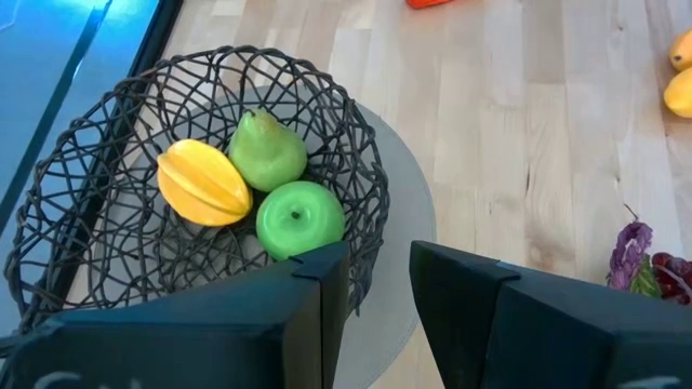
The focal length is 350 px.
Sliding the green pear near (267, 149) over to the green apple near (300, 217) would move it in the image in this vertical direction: down.
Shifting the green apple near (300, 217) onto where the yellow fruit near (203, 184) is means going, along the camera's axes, 9.7 centimeters to the left, 3.1 centimeters up and 2.5 centimeters forward.
